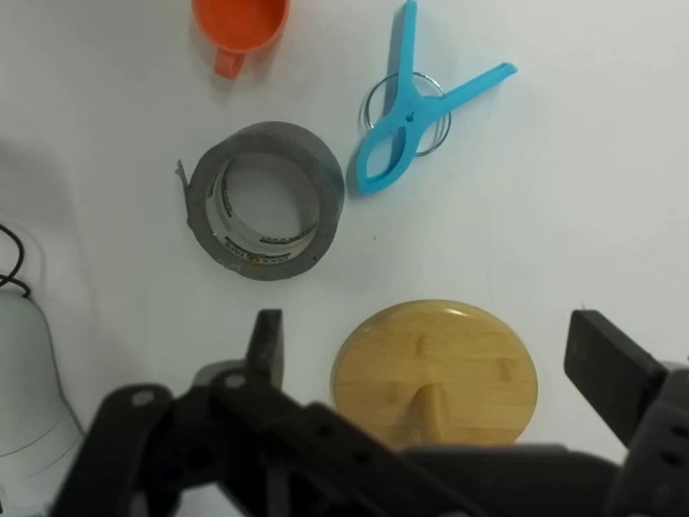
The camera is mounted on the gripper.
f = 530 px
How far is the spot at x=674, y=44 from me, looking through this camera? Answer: 13.0 in
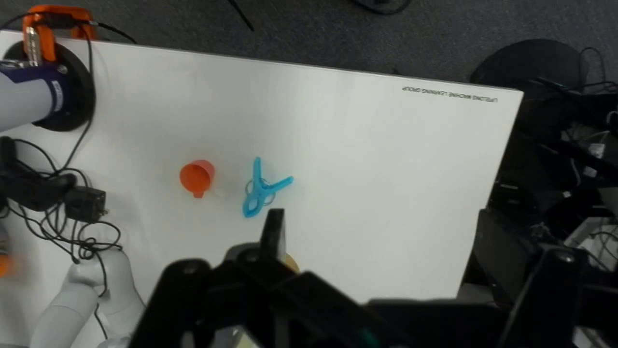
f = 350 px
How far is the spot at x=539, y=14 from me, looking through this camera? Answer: 46.8 in
